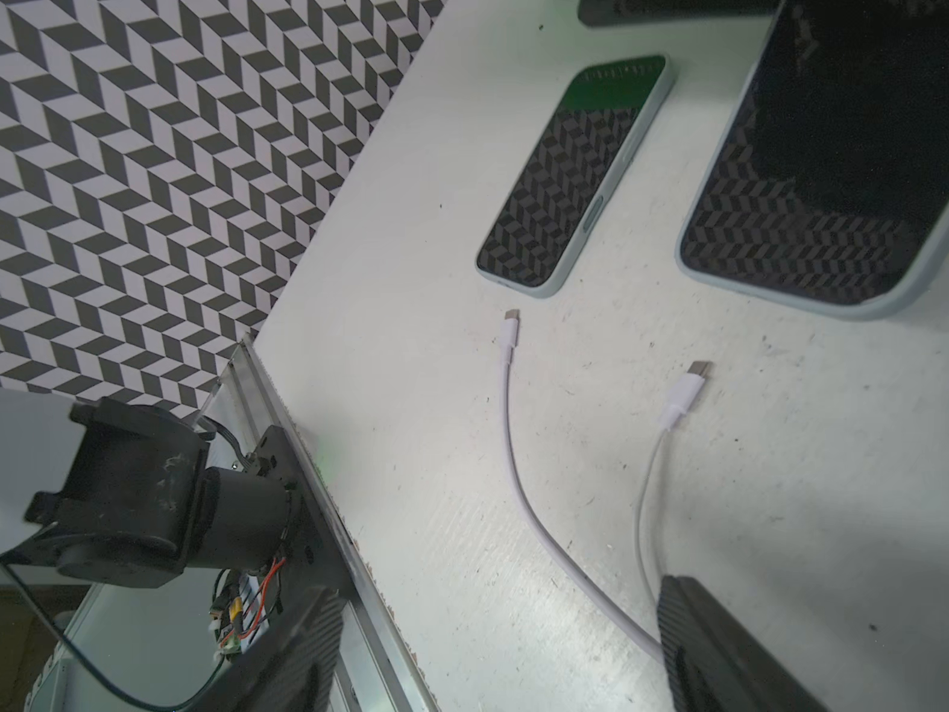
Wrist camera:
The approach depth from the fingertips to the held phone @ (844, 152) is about 107 mm.
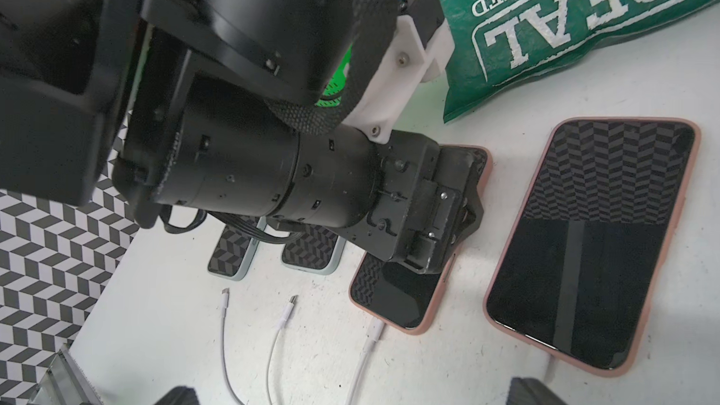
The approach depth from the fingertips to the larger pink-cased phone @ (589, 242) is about 93 mm.
